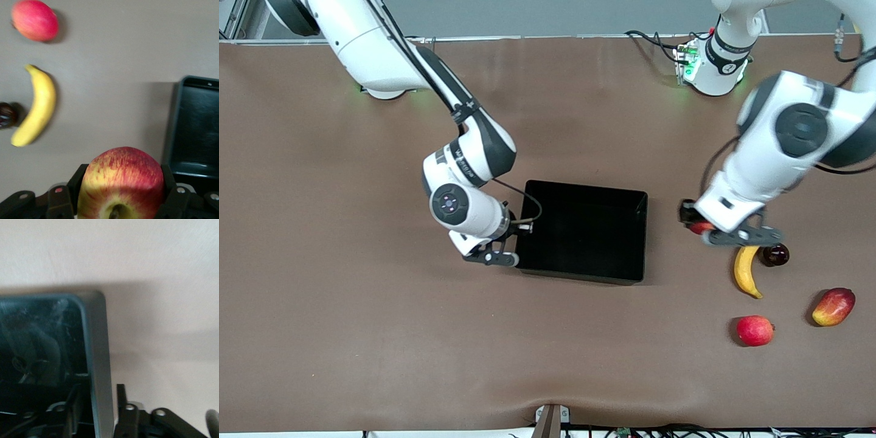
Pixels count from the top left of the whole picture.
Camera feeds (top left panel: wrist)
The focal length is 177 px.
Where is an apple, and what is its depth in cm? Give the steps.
Location: (121, 182)
Endpoints: (81, 183), (163, 183)
Size in the image = 163 - 81 = 82 px
Physical size ~ 6.0 cm
Depth = focal length * physical size / size in the image = 177 * 6.0 / 82 = 13.0 cm
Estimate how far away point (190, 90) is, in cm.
40.5
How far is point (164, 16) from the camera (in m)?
0.382
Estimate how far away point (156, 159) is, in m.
0.431
